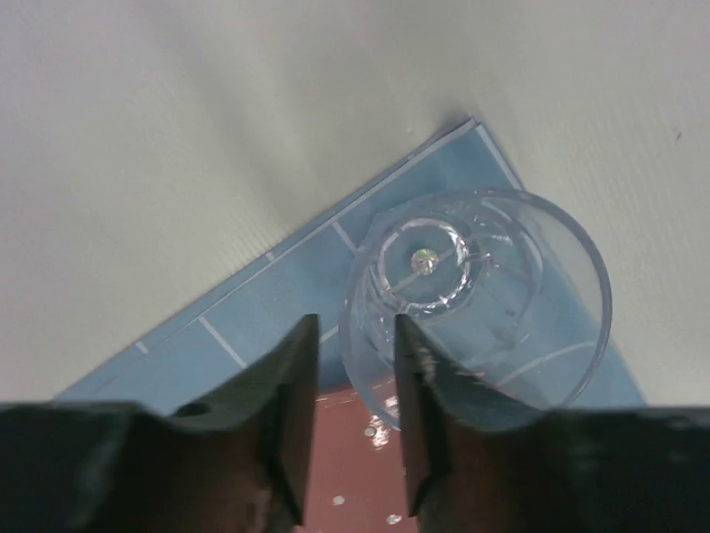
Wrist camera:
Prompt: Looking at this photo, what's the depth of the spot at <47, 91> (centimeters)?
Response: 18.5

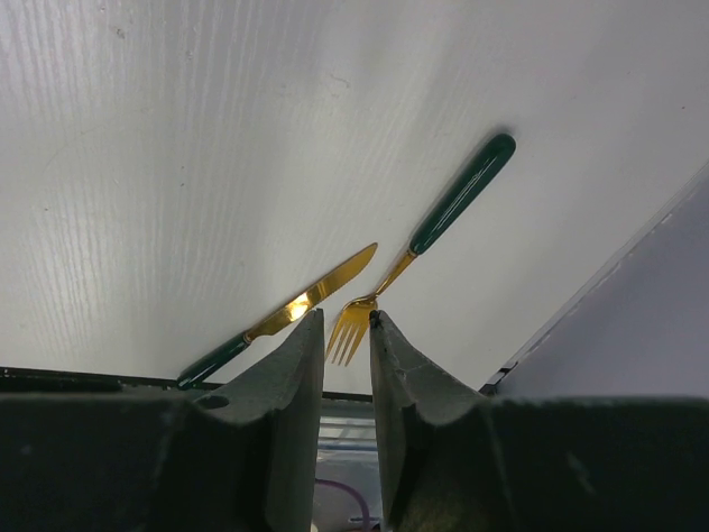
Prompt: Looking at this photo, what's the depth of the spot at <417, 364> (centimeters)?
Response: 9.6

